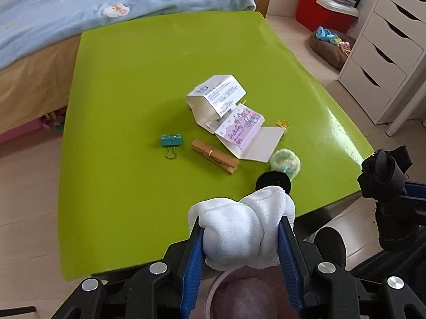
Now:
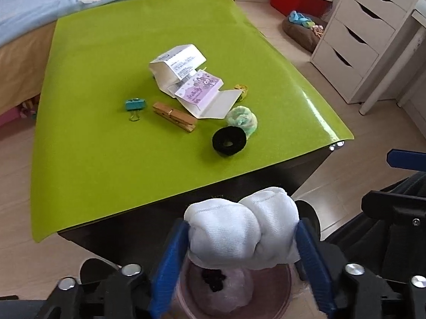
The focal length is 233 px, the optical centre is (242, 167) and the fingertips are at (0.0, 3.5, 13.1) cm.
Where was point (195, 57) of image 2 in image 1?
[235, 90]
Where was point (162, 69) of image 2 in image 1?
[201, 103]
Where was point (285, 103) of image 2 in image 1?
[326, 142]
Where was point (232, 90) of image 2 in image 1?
[273, 127]
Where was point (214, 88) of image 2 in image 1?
[256, 126]
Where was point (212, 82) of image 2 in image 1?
[254, 119]
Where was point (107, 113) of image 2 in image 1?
[140, 148]
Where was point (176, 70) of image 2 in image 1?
[216, 105]
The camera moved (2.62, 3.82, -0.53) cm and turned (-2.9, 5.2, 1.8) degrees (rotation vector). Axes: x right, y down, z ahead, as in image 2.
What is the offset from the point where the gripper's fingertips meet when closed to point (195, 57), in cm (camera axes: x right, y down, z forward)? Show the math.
Same point in image 1: (235, 90)
Lens distortion: too large to triangulate
Estimated depth ≈ 29.4 cm
Right of the camera ≈ -6.6 cm
Down from the camera ≈ -15.5 cm
Offset = (right, down, depth) − fingertips = (-6.6, -15.5, 29.4) − (0.0, 3.5, 13.1) = (-6.6, -19.0, 16.3) cm
Between the fingers? no
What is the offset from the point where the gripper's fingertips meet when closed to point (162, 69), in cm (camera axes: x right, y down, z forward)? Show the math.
Same point in image 1: (201, 103)
Lens distortion: too large to triangulate
Estimated depth ≈ 26.8 cm
Right of the camera ≈ -10.2 cm
Down from the camera ≈ -12.7 cm
Offset = (right, down, depth) − fingertips = (-10.2, -12.7, 26.8) − (0.0, 3.5, 13.1) = (-10.2, -16.2, 13.7) cm
Between the fingers? no
